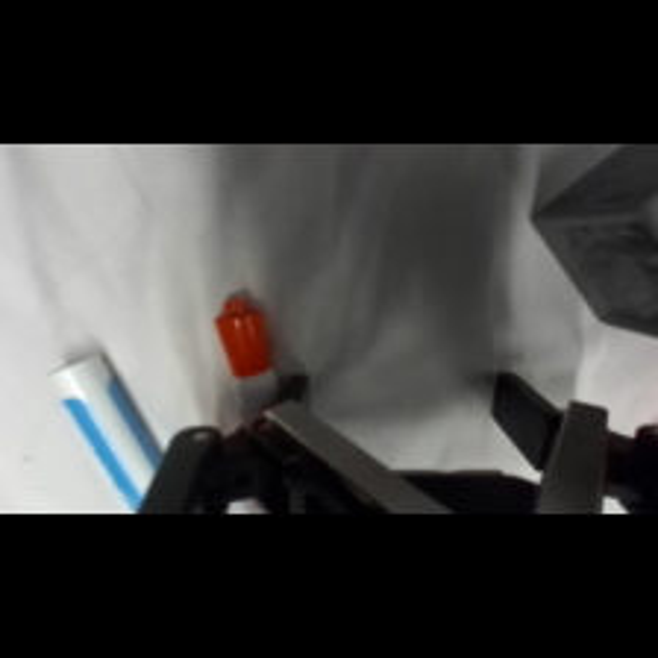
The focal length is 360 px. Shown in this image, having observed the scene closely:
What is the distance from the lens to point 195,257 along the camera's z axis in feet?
0.444

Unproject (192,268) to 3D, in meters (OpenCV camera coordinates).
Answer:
(-0.053, -0.025, 0.136)

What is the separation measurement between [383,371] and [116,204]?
120 mm

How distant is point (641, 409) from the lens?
0.495 ft

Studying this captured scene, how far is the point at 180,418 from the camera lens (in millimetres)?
148

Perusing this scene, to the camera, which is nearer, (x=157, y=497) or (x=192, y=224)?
(x=157, y=497)

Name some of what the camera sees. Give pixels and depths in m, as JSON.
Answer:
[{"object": "red pen", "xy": [245, 342], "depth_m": 0.137}, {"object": "blue pen", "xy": [107, 427], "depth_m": 0.141}]

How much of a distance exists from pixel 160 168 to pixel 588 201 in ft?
0.492

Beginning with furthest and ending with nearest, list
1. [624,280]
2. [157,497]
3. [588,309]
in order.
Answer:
[588,309]
[624,280]
[157,497]

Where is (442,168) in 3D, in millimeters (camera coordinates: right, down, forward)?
(41, -61, 131)

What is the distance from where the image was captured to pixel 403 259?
0.137 metres

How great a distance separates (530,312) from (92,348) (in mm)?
175

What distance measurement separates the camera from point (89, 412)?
5.47 inches

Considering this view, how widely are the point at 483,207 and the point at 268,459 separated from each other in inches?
4.60

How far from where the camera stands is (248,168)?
0.130m

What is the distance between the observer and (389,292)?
0.139m

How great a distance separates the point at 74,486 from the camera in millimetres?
153

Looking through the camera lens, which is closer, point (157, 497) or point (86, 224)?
point (157, 497)
